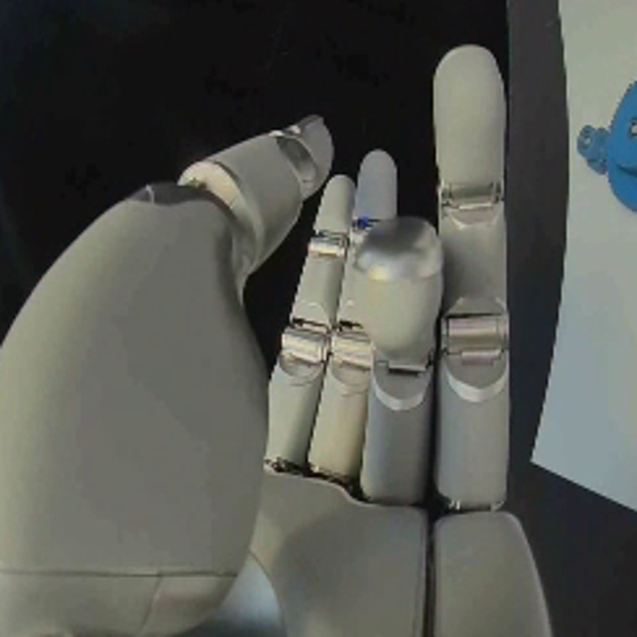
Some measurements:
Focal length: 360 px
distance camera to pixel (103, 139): 0.611 m
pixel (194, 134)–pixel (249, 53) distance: 0.177 m
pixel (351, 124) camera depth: 0.633 m
